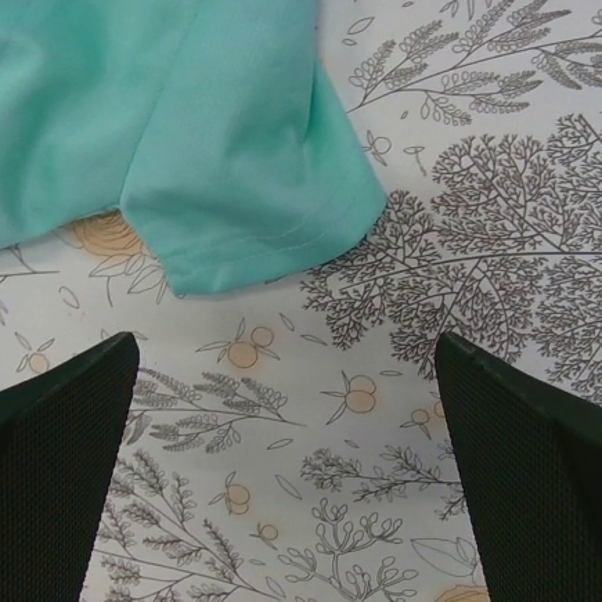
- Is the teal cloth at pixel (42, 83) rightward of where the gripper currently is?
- nope
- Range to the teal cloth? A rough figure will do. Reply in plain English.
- 7 in from the camera.
